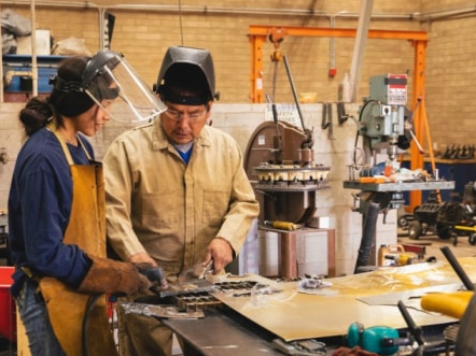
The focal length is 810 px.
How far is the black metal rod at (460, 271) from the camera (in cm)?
177.4
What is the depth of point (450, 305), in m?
1.760
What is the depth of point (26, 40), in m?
7.535
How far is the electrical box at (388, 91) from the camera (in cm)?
544.1
